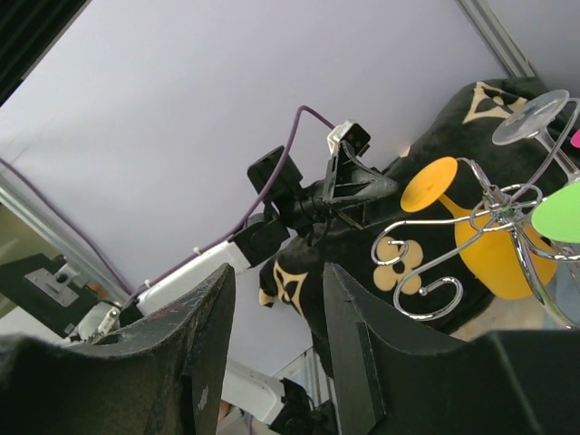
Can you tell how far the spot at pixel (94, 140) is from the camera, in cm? Roughly 79.2 centimetres.
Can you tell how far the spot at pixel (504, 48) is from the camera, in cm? Roughly 71.9 centimetres.
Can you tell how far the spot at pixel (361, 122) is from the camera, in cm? Roughly 78.4 centimetres.
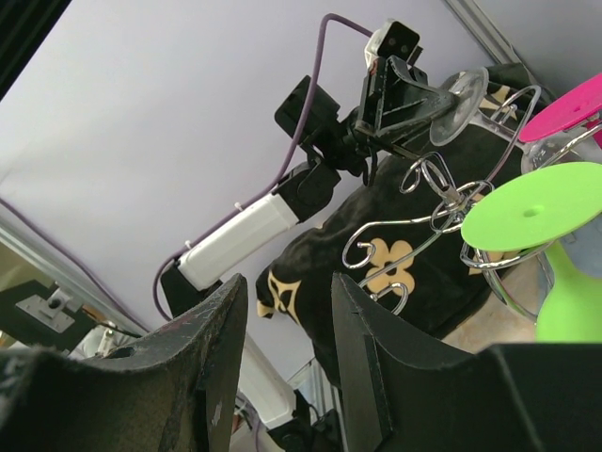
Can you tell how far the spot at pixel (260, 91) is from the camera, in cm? Roughly 76.9 centimetres.
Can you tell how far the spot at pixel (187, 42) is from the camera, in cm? Roughly 73.7 centimetres.
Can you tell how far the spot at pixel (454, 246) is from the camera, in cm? Roughly 61.6 centimetres.
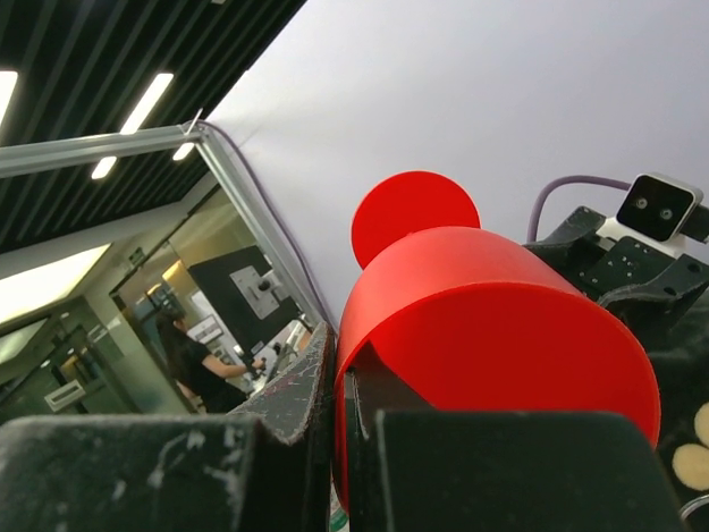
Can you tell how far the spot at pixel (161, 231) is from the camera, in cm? Roughly 444.8 centimetres.
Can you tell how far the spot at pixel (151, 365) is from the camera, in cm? Roughly 473.7 centimetres.
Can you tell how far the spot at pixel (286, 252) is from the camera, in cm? Roughly 91.1 centimetres.
